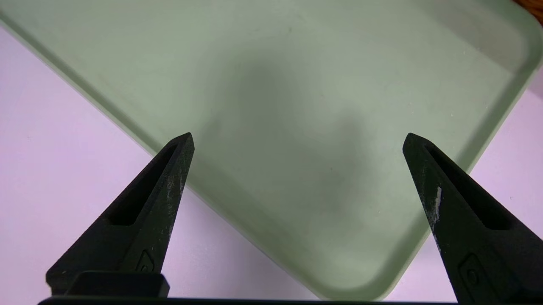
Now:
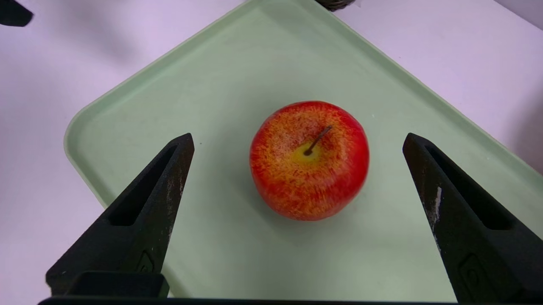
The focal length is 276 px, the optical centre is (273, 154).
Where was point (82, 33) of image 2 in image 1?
out of view
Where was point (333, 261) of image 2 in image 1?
[273, 80]
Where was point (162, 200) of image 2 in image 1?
on the gripper
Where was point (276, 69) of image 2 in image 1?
out of view
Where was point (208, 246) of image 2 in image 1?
[148, 80]
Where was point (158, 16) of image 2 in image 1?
out of view
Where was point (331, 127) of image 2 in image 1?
out of view
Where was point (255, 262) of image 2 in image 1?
[196, 89]
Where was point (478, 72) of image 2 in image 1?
out of view
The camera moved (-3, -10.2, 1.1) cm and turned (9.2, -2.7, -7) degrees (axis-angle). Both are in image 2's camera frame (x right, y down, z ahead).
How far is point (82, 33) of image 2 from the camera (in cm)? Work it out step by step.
Match in image 1: out of view, so can't triangulate
Estimated depth ~ 27.8 cm
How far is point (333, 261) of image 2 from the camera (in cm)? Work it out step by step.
Match in image 1: (273, 80)
Lens distortion: small
Without the rotation = (273, 80) rotated by (-9.2, 2.7, 7) degrees = (292, 127)
Shift in y = 127 - 261 = -134 px
Pixels from centre = 127 - 154 = -27 px
Depth = (focal length * move down - pixels from centre * move ahead) / shift = (276 * (-10.2) - (-27) * 1.1) / (-134) = (-2815.2 - (-29.7)) / (-134) = -2785.5 / (-134) = 20.8 cm
